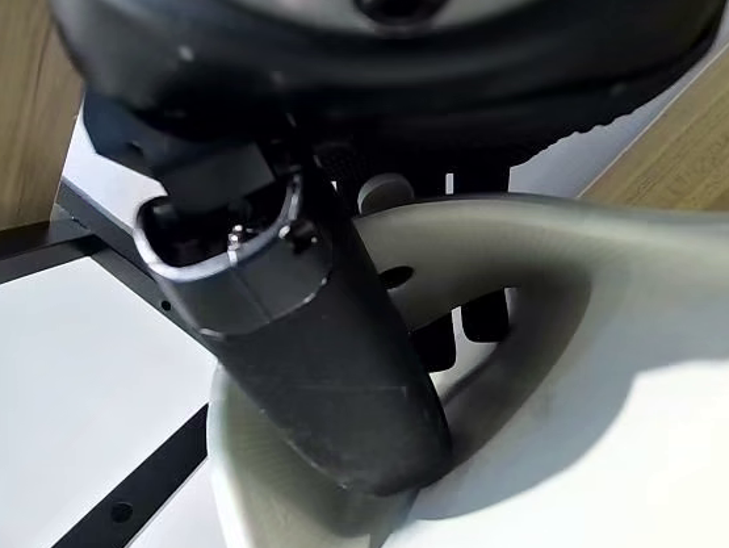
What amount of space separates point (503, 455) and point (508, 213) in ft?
0.180

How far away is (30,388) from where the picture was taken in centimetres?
25.5

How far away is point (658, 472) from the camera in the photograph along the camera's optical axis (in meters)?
0.066

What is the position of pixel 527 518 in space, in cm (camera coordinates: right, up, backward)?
(3.2, -4.8, -7.9)

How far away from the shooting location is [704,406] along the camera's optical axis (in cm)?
6.8

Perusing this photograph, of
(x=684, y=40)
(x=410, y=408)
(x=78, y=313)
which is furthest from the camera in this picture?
(x=78, y=313)

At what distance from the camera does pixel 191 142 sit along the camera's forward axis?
55mm

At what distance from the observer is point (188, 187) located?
0.056 metres

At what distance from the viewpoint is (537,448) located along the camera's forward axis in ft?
0.281

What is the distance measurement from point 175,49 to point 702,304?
3.75 inches

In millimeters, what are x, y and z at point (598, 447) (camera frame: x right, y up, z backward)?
(45, -33, -76)

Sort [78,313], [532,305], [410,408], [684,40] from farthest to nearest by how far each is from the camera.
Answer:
[78,313] → [532,305] → [410,408] → [684,40]

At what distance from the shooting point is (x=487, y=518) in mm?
85

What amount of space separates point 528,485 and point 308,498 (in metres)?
0.051

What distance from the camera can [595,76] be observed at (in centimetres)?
5.3

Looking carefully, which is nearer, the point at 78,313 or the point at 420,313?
the point at 420,313

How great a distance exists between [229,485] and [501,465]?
0.060m

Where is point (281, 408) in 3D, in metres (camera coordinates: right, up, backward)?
(-0.015, -0.024, -0.071)

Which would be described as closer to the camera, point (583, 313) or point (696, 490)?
point (696, 490)

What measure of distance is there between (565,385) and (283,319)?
0.220 feet

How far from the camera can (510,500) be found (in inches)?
3.29

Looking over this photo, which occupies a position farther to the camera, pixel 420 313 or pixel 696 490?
pixel 420 313

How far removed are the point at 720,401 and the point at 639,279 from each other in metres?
0.025
